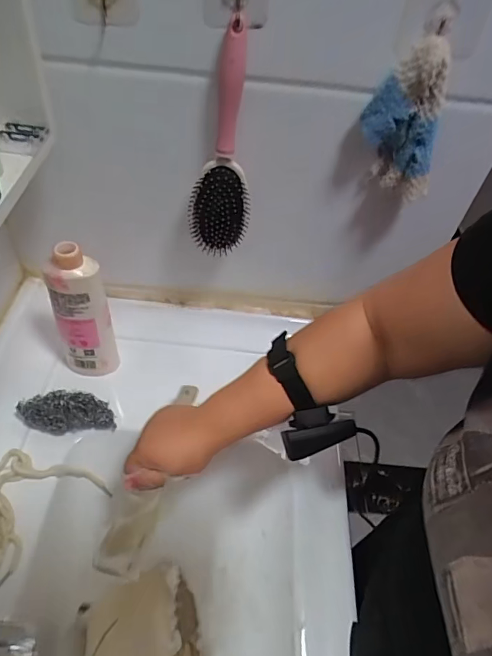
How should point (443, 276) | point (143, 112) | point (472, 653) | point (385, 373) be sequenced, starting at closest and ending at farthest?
1. point (472, 653)
2. point (443, 276)
3. point (385, 373)
4. point (143, 112)

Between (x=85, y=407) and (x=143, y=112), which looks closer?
(x=143, y=112)

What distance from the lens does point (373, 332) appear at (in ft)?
1.317

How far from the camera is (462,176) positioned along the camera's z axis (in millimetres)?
524

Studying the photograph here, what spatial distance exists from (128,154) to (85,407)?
312 millimetres

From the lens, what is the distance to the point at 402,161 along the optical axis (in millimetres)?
489

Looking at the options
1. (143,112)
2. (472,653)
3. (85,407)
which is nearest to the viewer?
(472,653)

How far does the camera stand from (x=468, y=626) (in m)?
0.229

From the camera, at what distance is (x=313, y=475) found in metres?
0.547

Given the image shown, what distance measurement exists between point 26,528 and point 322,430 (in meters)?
0.373

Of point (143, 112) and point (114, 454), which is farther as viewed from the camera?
point (114, 454)

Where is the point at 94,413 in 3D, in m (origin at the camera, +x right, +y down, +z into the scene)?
(-0.191, 0.108, 0.552)

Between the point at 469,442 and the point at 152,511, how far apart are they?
0.309m

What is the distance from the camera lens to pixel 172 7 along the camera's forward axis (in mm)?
419

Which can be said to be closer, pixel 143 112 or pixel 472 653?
pixel 472 653

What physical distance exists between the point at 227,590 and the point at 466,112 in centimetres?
58.0

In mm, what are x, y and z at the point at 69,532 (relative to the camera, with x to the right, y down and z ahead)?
(-219, 254, 537)

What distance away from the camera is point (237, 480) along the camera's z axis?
0.578m

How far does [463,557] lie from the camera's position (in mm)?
247

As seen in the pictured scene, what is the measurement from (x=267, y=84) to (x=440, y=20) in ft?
0.525

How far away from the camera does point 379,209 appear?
21.82 inches

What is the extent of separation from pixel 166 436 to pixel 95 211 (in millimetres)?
335

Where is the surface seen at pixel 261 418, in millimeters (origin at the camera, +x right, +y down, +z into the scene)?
(15, 91, 444)
